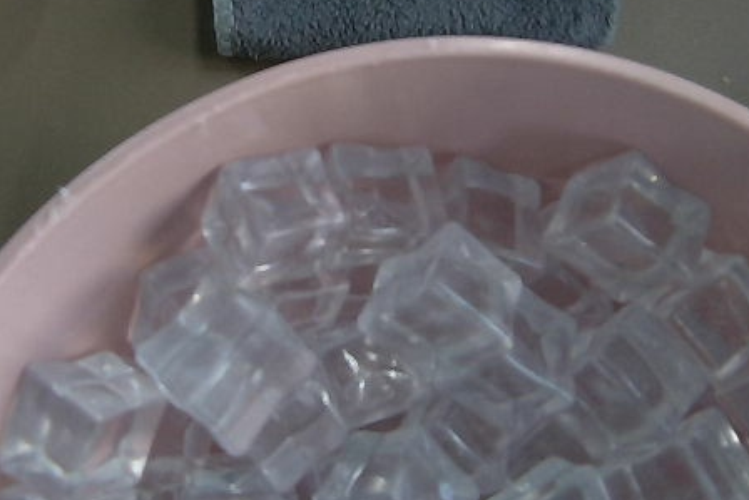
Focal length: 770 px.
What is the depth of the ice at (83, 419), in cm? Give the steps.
Real size ≈ 2.8 cm
Edge pixels: (60, 491), (106, 352)
Apparent size = √((106 - 60)² + (491 - 352)²) = 146 px
Distance from the camera = focal length × real size / apparent size = 770 × 2.8 / 146 = 14.8 cm
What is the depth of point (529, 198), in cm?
17.1
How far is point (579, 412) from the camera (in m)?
0.164
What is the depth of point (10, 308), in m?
0.132
